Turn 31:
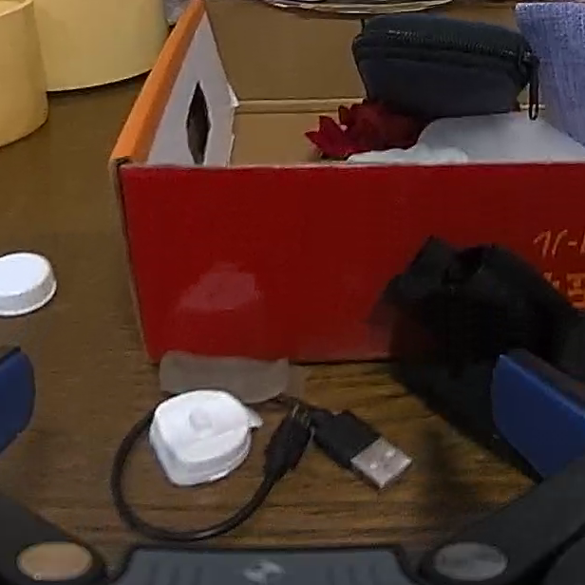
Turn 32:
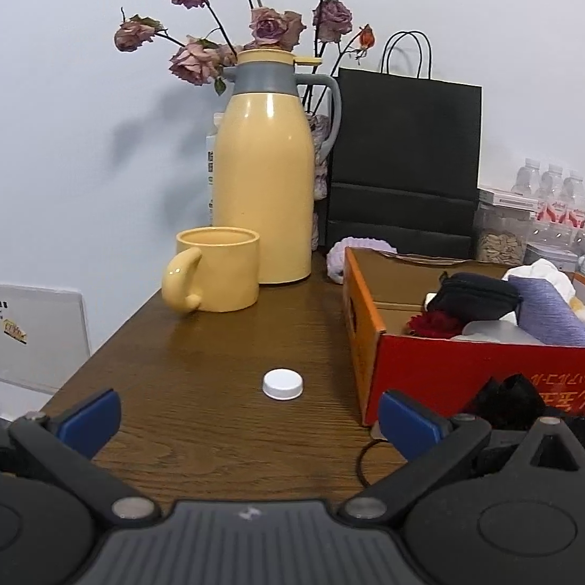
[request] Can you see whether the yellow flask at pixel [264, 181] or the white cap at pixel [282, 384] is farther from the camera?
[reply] The yellow flask
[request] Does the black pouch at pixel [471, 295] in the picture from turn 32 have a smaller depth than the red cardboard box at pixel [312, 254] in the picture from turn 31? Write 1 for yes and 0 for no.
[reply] 0
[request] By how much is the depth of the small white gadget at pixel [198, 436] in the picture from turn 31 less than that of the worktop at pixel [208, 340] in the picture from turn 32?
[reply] 19.2 cm
